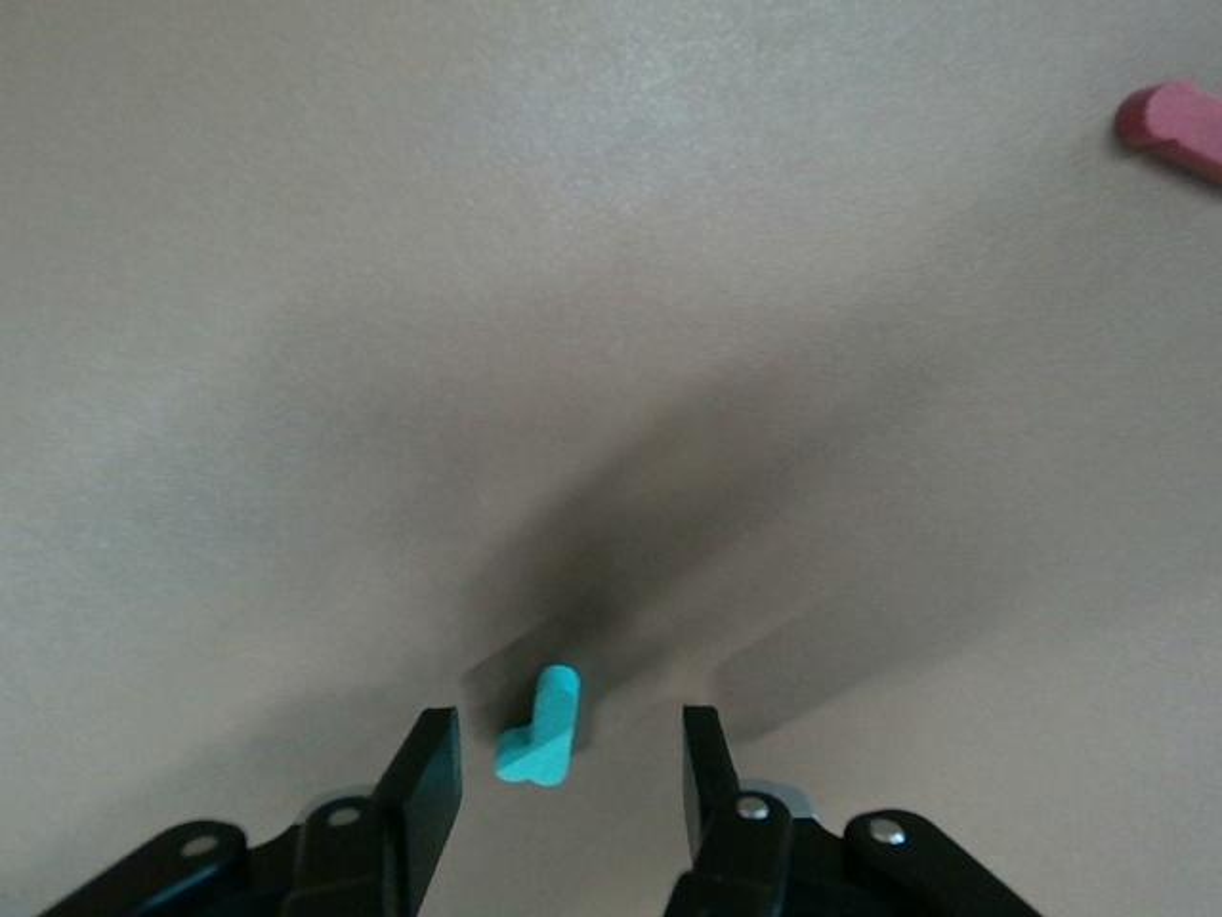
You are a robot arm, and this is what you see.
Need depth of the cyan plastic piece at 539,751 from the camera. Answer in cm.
approximately 15.4 cm

